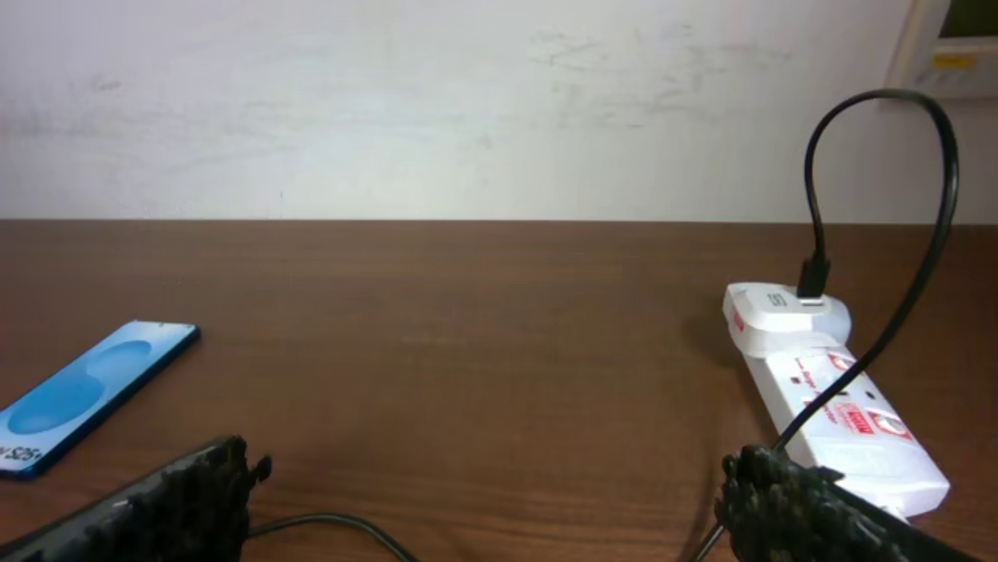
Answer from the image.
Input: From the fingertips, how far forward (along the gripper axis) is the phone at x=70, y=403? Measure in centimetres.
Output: 21.3 centimetres.
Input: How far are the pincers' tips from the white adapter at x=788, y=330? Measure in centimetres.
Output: It's 30.9 centimetres.
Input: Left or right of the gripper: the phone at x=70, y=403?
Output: It's left for the phone at x=70, y=403.
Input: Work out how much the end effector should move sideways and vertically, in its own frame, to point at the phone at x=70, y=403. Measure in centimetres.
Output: The sideways and vertical offset from the gripper's axis to the phone at x=70, y=403 is 30.2 centimetres left and 15.6 centimetres down.
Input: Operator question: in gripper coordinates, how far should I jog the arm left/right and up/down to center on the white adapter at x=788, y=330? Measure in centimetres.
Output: Move the gripper 19.4 centimetres right and 9.8 centimetres down.
